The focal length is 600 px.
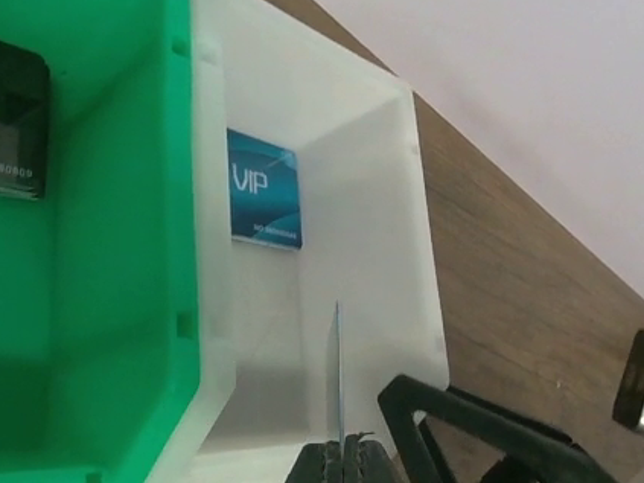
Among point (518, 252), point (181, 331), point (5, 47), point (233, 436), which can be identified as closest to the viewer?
point (181, 331)

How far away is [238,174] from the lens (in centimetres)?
28.6

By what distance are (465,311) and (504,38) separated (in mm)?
187

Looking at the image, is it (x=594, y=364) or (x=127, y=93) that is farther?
(x=594, y=364)

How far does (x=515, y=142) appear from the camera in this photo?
1.603 ft

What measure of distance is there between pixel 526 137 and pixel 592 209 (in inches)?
5.06

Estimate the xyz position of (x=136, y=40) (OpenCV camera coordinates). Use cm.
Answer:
(-6.2, -6.7, 20.2)

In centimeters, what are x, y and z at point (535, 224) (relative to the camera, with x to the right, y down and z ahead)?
(19.4, -1.5, 53.8)

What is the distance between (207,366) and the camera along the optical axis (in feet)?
0.541

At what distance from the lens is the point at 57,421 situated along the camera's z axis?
0.202 meters

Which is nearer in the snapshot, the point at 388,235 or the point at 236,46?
the point at 236,46

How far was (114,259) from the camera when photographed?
0.189 metres

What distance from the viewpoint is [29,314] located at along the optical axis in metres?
0.211

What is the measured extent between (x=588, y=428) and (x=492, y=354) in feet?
0.516

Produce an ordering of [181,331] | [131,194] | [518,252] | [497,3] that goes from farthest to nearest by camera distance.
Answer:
[518,252], [497,3], [131,194], [181,331]

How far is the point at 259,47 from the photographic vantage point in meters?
0.232

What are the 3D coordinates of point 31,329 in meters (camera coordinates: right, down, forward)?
(-0.102, 0.031, 0.210)

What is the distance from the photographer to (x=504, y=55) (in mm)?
412

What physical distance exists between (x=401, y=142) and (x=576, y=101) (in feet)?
0.743

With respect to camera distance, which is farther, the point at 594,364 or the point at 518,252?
the point at 594,364

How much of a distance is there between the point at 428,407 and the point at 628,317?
0.515 m

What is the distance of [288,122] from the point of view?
28.8cm

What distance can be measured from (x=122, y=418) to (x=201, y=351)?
0.100 ft
